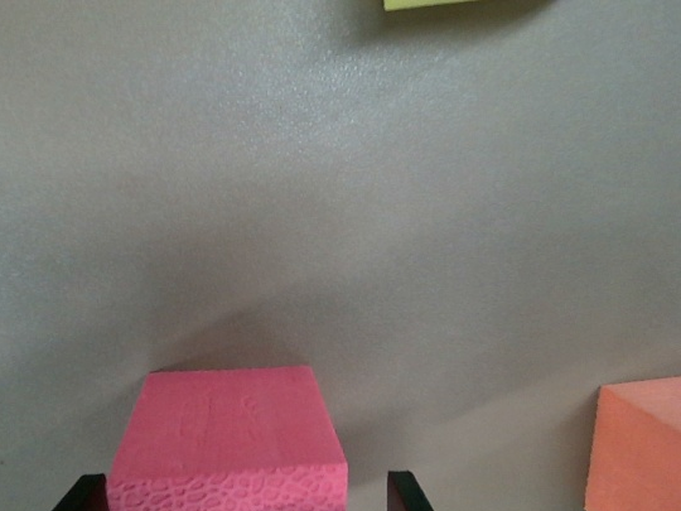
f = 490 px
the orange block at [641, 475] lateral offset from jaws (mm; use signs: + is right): 145
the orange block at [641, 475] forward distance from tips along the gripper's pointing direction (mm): 14
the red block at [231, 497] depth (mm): 121
